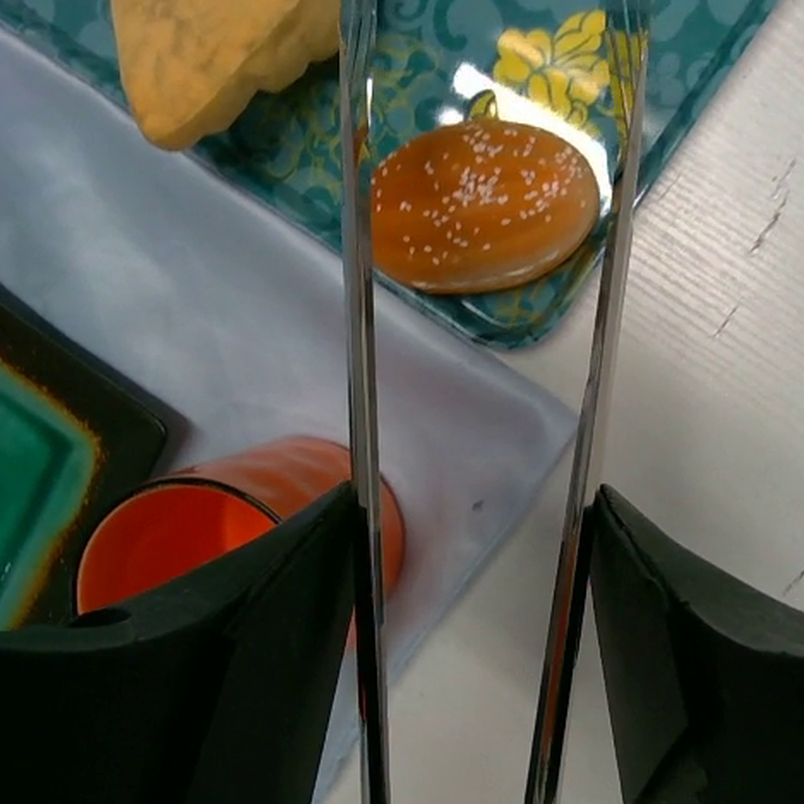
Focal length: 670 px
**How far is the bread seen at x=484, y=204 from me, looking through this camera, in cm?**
Approx. 20.5 cm

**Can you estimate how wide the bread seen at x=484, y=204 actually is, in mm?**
Approx. 73 mm

